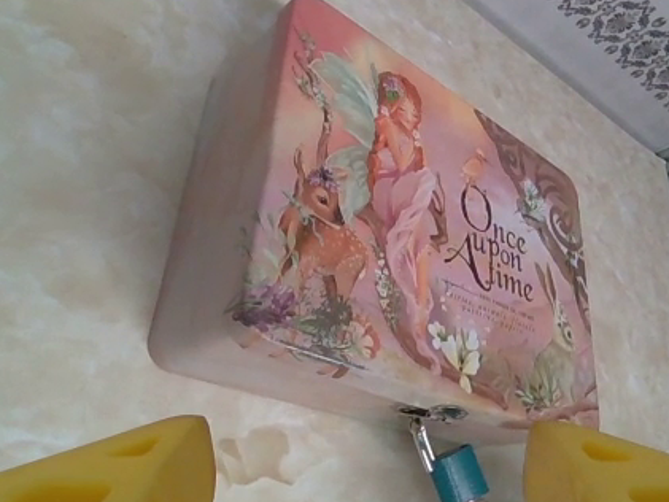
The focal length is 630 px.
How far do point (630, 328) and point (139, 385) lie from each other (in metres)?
0.497

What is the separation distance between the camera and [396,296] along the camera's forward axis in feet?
0.921

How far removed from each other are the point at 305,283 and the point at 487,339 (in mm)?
114

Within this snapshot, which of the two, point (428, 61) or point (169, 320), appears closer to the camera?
point (169, 320)

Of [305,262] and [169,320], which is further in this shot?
[169,320]

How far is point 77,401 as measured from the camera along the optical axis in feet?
0.873

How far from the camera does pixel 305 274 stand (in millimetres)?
250

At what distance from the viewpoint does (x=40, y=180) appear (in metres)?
0.281

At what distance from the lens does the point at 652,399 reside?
0.592 m

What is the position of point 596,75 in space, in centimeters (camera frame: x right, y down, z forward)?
(31.4, -21.0, 72.4)

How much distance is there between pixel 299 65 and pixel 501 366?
178 mm

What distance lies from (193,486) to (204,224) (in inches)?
8.07

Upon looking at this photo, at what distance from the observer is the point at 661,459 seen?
7.6 cm

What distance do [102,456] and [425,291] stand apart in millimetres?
227

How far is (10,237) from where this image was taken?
0.267 metres

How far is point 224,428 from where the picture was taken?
0.999 feet

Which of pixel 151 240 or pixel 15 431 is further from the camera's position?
pixel 151 240

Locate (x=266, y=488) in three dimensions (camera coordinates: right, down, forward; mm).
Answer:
(-33, 115, 309)

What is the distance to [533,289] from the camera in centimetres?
35.5

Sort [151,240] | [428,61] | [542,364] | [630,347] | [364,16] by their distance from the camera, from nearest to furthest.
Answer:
[151,240] < [542,364] < [364,16] < [428,61] < [630,347]

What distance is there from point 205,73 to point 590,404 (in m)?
0.291

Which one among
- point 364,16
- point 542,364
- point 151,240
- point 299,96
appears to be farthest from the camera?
point 364,16

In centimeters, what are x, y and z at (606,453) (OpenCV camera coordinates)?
(3.5, 2.6, 8.0)
